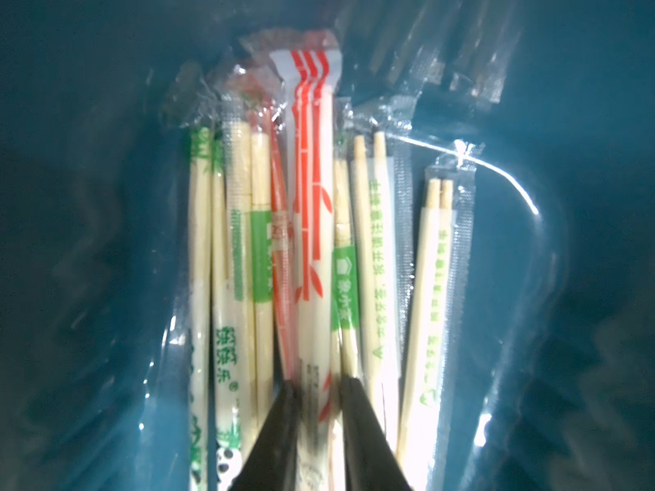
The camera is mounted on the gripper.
Check whether the distance from the camera to the point at column 394, row 290 exceeds 2 in.
A: No
B: Yes
B
Find the depth of the point at column 172, row 324.
A: 2.5 in
B: 3.8 in
B
Find the distance between the point at column 502, row 419 and the camera.
A: 13.2 in
B: 4.6 in
C: 22.4 in
D: 7.7 in
B
Tell me the distance between the camera and the point at column 319, row 289.
A: 4.8 in
B: 3.2 in
B
